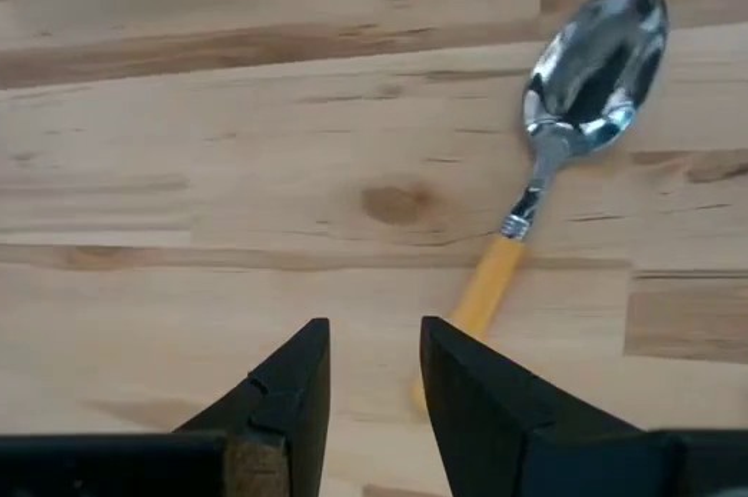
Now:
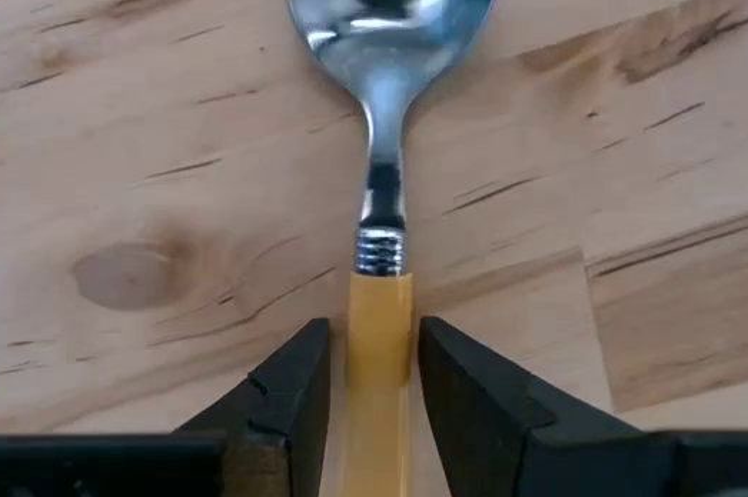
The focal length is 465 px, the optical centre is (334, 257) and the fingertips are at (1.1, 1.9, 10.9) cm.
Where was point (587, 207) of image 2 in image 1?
[644, 240]
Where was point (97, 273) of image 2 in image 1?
[374, 199]
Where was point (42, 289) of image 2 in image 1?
[343, 199]
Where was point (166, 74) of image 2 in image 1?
[445, 112]
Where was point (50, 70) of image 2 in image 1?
[389, 94]
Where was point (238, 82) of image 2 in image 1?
[480, 126]
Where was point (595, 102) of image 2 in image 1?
[668, 187]
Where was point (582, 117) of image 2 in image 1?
[658, 193]
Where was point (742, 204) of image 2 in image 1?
[738, 264]
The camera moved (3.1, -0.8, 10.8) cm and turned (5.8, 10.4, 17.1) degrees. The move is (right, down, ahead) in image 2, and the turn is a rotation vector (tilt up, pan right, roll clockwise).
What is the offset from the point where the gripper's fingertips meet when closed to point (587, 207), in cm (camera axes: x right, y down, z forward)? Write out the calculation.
Same point in image 1: (644, 240)
Lens distortion: small
Without the rotation = (644, 240) rotated by (-5.8, -10.4, -17.1) degrees = (524, 216)
Parallax in x = 524 − 587 = -63 px
Pixels from centre = 524 − 334 = 190 px
Depth = (focal length × move right − pixels from centre × move ahead) ÷ parallax = (465 × 3.1 − 190 × 10.8) ÷ (-63) = (1441.5 − 2052) ÷ (-63) = -610.5 ÷ (-63) = 9.7 cm
Right of the camera = (x − centre x) × depth ÷ focal length = (587 − 334) × 9.7 ÷ 465 = 5.3 cm
Down from the camera = (y − centre y) × depth ÷ focal length = (207 − 257) × 9.7 ÷ 465 = -1.0 cm
Offset = (right, down, depth) − fingertips = (5.3, -1.0, 9.7) − (1.1, 1.9, 10.9) = (4.2, -2.9, -1.2) cm
If I closed now, would that point be between the fingertips? no
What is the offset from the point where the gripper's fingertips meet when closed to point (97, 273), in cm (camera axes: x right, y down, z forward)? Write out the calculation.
Same point in image 1: (374, 199)
Lens distortion: small
Without the rotation = (374, 199) rotated by (-5.8, -10.4, -17.1) degrees = (279, 249)
Parallax in x = 279 − 97 = 182 px
Pixels from centre = 279 − 334 = -55 px
Depth = (focal length × move right − pixels from centre × move ahead) ÷ parallax = (465 × 3.1 − (-55) × 10.8) ÷ 182 = (1441.5 − (-594)) ÷ 182 = 2035.5 ÷ 182 = 11.2 cm
Right of the camera = (x − centre x) × depth ÷ focal length = (97 − 334) × 11.2 ÷ 465 = -5.7 cm
Down from the camera = (y − centre y) × depth ÷ focal length = (273 − 257) × 11.2 ÷ 465 = 0.4 cm
Offset = (right, down, depth) − fingertips = (-5.7, 0.4, 11.2) − (1.1, 1.9, 10.9) = (-6.8, -1.5, 0.3) cm
If I closed now, would that point be between the fingertips? no
